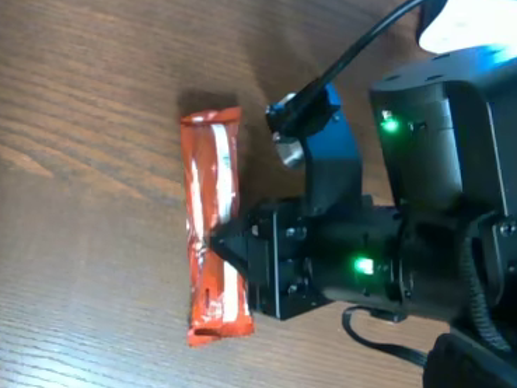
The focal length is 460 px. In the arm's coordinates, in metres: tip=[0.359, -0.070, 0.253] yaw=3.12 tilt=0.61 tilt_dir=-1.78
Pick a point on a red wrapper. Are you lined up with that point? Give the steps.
Red wrapper: pixel (220, 310)
Where the gripper would land, going straight down: (159, 289)
Gap right in the picture: about 0.045 m
Gap up in the picture: about -0.013 m
Picture right, in the arm's axes = (cos(yaw), sin(yaw)) = (cos(3.12), sin(3.12)) = (-1.000, 0.022)
Picture up, in the arm's axes = (-sin(yaw), cos(yaw)) = (-0.022, -1.000)
Move = gap right * picture right + gap up * picture up = 0.045 * (-1.000, 0.022) + (-0.013) * (-0.022, -1.000) = (-0.045, 0.014) m
Target = tip + move = (0.359, -0.070) + (-0.045, 0.014) = (0.314, -0.056) m
Length of the move = sqrt((-0.045)^2 + 0.014^2) = 0.047 m
Lined up (within 0.02 m)? 0.047 >= 0.02, so no
